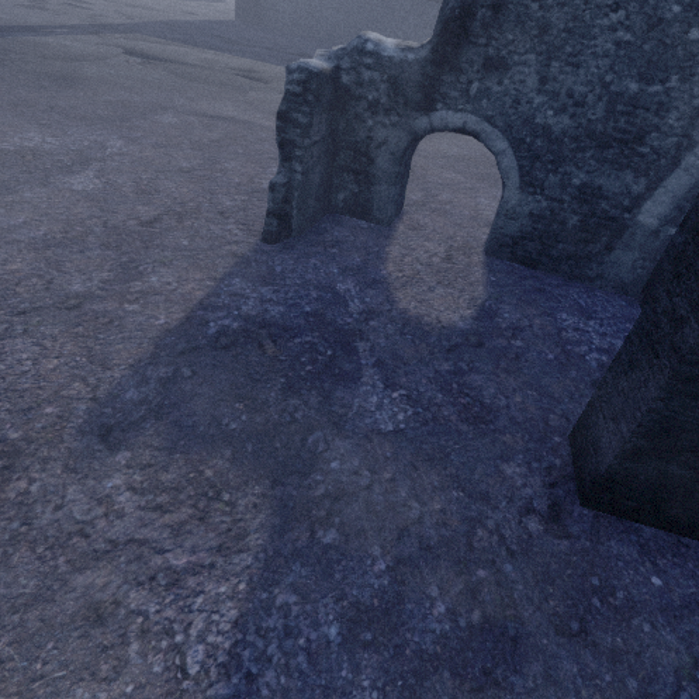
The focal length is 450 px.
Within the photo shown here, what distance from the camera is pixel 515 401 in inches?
135

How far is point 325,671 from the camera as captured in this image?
1.96 meters

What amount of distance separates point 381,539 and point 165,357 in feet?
6.53

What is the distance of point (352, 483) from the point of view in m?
2.70

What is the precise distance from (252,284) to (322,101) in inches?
82.4

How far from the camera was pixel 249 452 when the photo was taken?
2.79 m

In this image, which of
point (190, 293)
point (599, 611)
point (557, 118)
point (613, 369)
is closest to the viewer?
point (599, 611)

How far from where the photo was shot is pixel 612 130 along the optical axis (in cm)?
432

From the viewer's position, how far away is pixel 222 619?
81.8 inches

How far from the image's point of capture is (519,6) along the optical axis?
160 inches

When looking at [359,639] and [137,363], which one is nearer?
[359,639]

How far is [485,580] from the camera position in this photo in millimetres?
2331

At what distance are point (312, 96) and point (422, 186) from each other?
3.21 metres

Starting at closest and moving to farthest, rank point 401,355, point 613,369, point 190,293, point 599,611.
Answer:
point 599,611
point 613,369
point 401,355
point 190,293

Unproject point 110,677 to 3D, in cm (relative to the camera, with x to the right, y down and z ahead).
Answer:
(-93, 129, 188)

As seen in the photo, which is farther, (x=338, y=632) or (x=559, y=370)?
(x=559, y=370)

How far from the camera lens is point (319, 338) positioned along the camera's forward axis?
3.75m

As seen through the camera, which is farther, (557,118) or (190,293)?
(557,118)

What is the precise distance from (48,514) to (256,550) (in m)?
1.04

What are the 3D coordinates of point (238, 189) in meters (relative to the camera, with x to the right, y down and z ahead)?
(-1.45, -2.14, 6.03)

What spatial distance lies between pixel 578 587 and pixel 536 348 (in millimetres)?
2180

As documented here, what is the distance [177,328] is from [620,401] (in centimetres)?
315

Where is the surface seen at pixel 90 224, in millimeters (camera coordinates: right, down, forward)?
(-2609, -1280, 4736)
